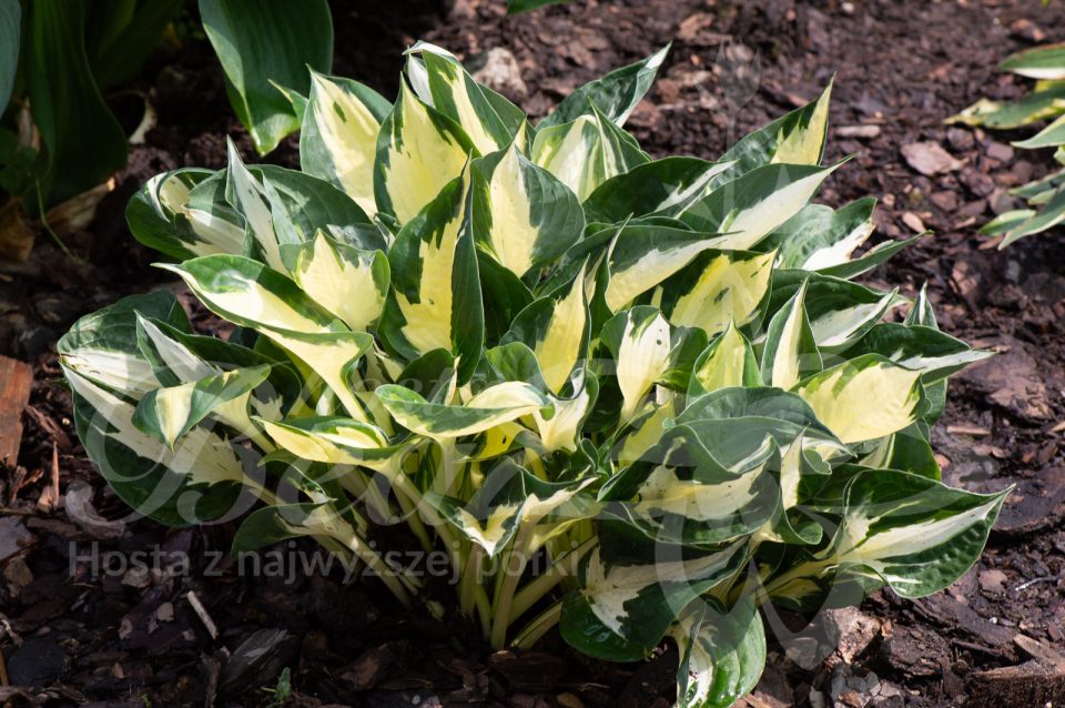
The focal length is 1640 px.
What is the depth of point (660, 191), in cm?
56.3
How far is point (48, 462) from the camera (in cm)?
69.0
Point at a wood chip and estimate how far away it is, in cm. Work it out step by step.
Pixel: (930, 159)
Edge pixels: (902, 151), (961, 167)
Size in the image = √((961 − 902)² + (167 − 151)²) = 61 px
Physical size ≈ 3.3 cm
Distance from the camera = focal length × physical size ÷ size in the image = 1640 × 3.3 ÷ 61 = 88.7 cm
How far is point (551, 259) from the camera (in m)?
0.549
